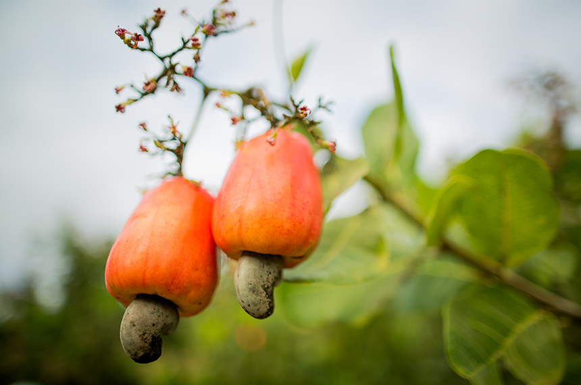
Question: To pick up the red cashew apple located at (x=268, y=214), how wide is it across? Reply in plain English.
Answer: In reality, the red cashew apple located at (x=268, y=214) is 2.2 in wide.

Question: To pick up the gray cashew nut located at (x=147, y=327), how wide is it across? Reply in plain English.
Answer: In reality, the gray cashew nut located at (x=147, y=327) is 1.0 in wide.

